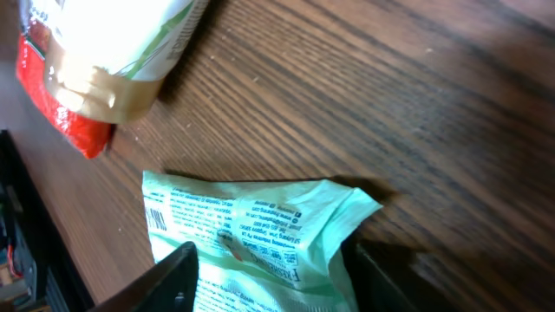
I'm trying to aim at the green packet at (266,229) — tell me the sideways and up/down shift. Use centimetres.
Left by 0.3 cm and up by 0.9 cm.
